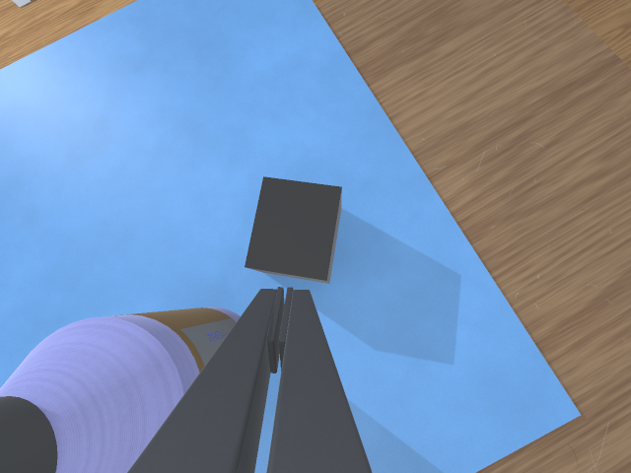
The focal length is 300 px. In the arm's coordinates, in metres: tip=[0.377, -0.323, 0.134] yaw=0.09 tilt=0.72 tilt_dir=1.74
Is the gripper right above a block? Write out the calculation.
Block: at (295, 230)
Where the gripper would land if it went straight down: (312, 298)
Gap right in the picture ≈ -0.006 m
Gap up in the picture ≈ 0.036 m
Picture right, in the arm's axes = (cos(yaw), sin(yaw)) = (cos(0.09), sin(0.09)) = (0.996, 0.090)
Picture up, in the arm's axes = (-sin(yaw), cos(yaw)) = (-0.090, 0.996)
Move = gap right × picture right + gap up × picture up = -0.006 × (0.996, 0.090) + 0.036 × (-0.090, 0.996) = (-0.009, 0.035) m
Goal = tip + move = (0.377, -0.323) + (-0.009, 0.035) = (0.368, -0.288) m
Length of the move = √((-0.009)² + 0.035²) = 0.036 m
Lined up (within 0.02 m)? 0.036 ≥ 0.02, so no
